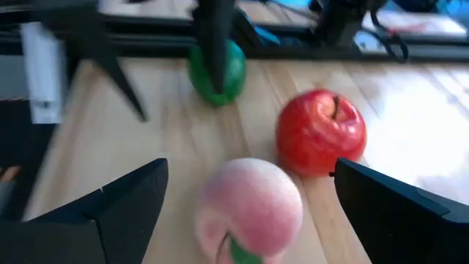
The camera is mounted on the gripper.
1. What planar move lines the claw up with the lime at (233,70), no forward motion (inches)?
left by 0 inches and up by 1 inch
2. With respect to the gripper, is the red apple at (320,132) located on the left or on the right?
right
